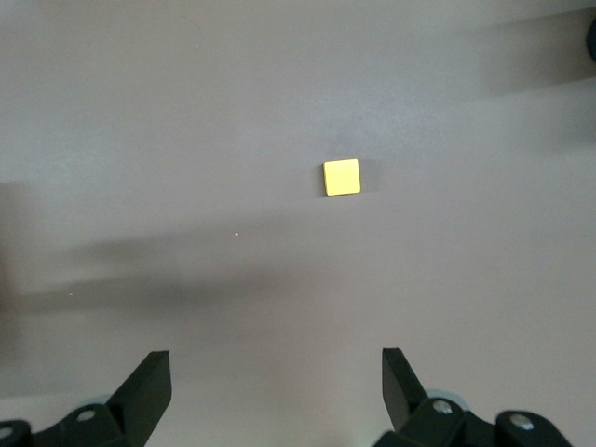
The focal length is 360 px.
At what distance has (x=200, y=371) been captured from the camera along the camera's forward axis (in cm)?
63.6

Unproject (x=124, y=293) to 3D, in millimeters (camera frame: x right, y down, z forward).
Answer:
(-304, 119, 619)

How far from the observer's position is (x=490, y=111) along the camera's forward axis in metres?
0.547

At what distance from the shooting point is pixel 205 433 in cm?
65.7

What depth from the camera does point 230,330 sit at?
622 millimetres

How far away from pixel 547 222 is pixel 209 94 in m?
0.571

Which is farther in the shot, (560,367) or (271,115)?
(560,367)

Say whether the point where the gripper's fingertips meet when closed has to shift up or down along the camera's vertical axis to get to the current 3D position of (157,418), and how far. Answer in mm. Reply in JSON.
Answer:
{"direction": "down", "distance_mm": 19}

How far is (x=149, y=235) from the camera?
0.600m

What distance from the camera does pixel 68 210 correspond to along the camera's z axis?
0.598 metres

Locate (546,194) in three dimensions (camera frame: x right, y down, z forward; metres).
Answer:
(0.389, -0.049, 0.564)

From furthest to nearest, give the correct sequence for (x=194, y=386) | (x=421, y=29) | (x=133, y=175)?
(x=194, y=386) > (x=133, y=175) > (x=421, y=29)

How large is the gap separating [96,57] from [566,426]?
100.0 centimetres

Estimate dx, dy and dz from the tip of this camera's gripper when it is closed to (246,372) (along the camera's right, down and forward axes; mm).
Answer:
(-85, 202, 470)

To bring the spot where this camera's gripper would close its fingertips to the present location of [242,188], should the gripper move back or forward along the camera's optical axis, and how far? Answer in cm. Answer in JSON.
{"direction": "forward", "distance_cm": 41.8}

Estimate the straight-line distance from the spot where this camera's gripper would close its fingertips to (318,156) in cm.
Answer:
44.0

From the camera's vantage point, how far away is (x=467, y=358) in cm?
61.5

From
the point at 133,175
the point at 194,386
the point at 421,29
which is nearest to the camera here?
the point at 421,29

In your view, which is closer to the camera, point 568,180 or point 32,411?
point 568,180

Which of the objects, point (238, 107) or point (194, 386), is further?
point (194, 386)

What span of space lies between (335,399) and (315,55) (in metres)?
0.575

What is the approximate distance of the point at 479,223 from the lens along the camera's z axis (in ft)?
1.891

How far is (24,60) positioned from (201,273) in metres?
0.432

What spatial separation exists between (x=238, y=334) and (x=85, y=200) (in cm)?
34.2

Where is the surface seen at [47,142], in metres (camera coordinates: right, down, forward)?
(-0.410, -0.133, 0.580)

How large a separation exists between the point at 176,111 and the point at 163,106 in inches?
0.85

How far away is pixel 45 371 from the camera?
64.8 cm
